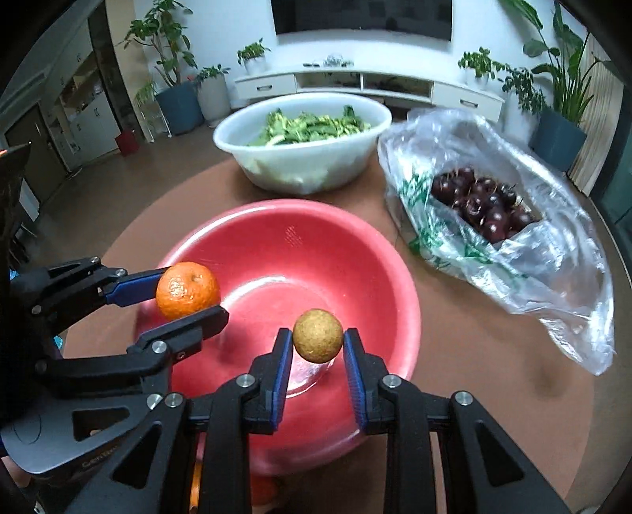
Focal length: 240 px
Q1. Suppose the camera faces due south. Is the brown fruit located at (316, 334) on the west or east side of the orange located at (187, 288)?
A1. west

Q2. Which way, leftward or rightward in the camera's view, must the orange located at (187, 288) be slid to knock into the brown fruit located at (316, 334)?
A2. rightward

